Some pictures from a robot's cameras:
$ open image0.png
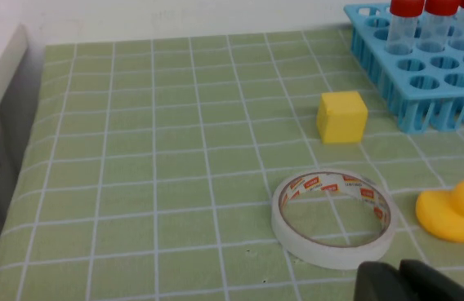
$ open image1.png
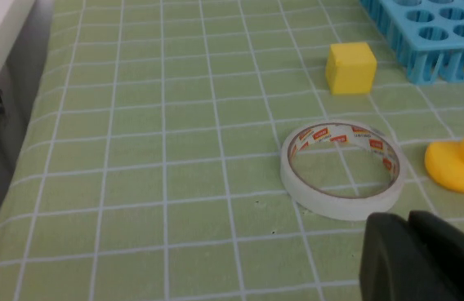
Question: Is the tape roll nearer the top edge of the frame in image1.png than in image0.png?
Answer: Yes.

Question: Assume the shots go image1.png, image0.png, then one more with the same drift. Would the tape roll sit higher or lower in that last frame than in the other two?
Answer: Lower.

